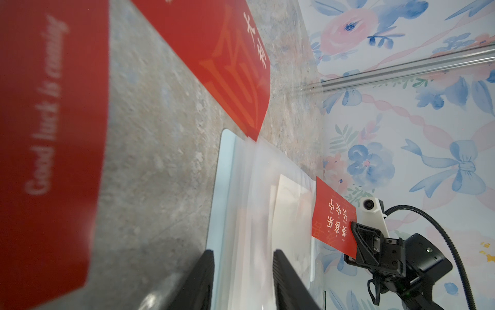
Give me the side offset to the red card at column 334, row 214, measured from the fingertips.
15.9 cm right
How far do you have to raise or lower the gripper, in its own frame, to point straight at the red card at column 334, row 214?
13.2 cm down
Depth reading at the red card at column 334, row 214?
30.3 cm
